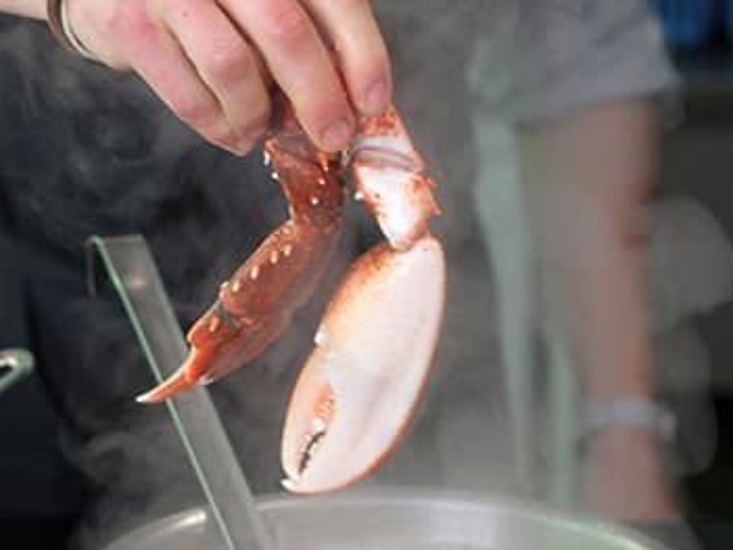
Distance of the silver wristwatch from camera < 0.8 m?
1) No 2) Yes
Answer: 1
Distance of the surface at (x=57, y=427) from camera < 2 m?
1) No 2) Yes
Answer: 2
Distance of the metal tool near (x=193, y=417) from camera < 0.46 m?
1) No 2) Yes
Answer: 1
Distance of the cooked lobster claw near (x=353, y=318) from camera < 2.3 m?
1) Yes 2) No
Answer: 1
